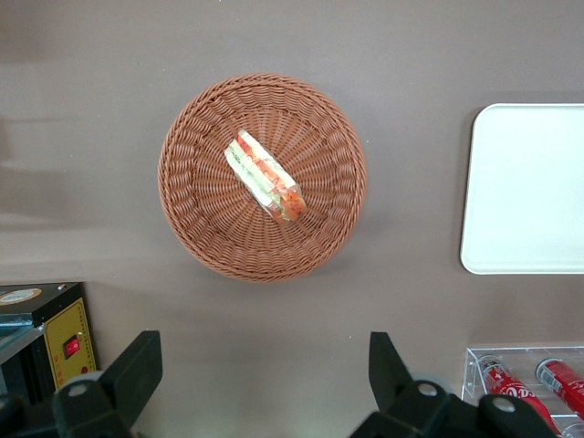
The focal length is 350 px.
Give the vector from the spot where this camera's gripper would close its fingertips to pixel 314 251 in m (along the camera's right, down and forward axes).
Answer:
(0.042, -0.011, 0.369)

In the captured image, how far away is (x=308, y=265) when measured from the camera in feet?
1.71

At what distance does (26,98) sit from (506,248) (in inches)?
30.64

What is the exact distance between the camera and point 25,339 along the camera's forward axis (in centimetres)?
44.8

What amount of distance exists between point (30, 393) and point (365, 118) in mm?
604

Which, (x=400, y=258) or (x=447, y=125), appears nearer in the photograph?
(x=447, y=125)

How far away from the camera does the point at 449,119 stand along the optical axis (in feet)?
1.74

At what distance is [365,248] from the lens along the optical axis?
57.2cm

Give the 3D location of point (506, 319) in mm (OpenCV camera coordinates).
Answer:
(361, 164, 598)

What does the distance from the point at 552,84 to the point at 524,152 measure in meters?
0.10

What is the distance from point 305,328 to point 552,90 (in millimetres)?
529

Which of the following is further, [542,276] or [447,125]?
[542,276]

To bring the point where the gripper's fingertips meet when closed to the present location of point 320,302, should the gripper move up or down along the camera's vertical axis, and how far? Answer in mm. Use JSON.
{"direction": "down", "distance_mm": 79}

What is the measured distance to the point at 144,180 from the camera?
0.55 meters

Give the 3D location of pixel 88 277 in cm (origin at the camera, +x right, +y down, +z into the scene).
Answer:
(-34.1, 9.0, 58.3)

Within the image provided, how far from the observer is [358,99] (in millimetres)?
525

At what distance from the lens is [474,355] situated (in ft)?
1.98

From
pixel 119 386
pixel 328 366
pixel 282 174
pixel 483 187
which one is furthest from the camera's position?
pixel 328 366

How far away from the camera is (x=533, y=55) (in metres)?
0.51

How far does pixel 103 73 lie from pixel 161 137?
122 millimetres

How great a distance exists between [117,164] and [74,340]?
0.922 ft

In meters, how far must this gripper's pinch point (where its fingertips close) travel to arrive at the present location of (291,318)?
0.45

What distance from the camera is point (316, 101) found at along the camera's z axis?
478mm

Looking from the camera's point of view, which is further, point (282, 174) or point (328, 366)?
point (328, 366)

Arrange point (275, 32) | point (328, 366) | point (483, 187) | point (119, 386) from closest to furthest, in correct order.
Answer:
point (119, 386) → point (275, 32) → point (483, 187) → point (328, 366)

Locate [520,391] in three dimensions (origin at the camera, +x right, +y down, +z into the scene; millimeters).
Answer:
(339, 252, 527)

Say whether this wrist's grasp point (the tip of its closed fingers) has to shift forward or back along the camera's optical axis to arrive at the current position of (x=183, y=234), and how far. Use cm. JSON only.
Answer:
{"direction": "forward", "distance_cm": 34.7}
